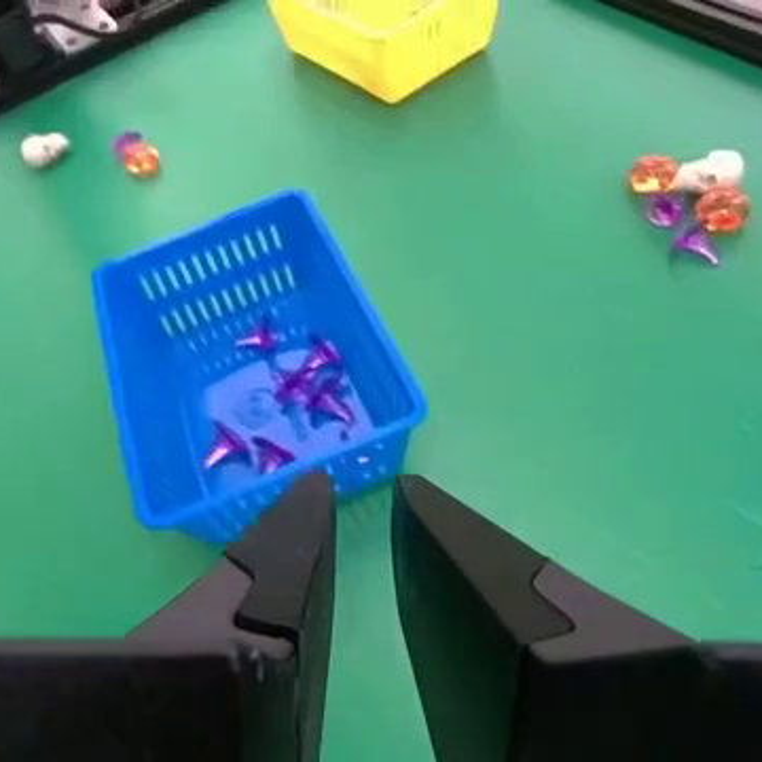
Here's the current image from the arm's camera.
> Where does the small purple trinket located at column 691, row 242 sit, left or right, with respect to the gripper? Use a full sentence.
With the gripper as reference, the small purple trinket located at column 691, row 242 sits to the right.
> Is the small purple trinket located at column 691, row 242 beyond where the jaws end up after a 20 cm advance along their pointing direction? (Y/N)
Y
